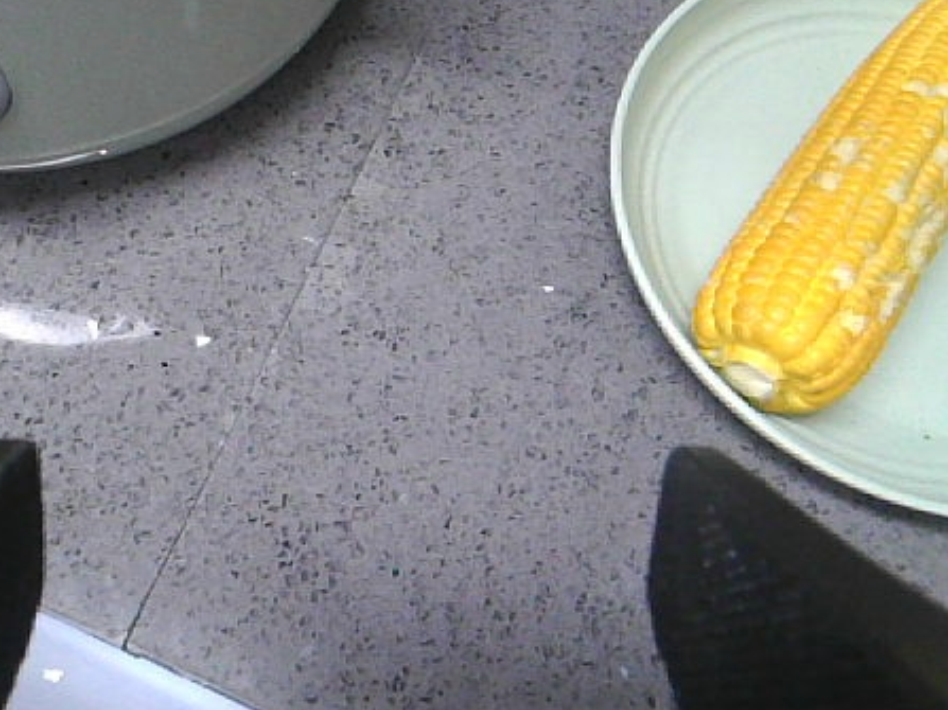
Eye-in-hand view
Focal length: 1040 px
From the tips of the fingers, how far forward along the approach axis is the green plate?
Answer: 256 mm
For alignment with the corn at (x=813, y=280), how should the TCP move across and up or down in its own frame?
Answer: right 121 mm / down 36 mm
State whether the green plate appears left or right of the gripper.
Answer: right
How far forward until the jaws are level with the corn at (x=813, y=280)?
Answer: 160 mm
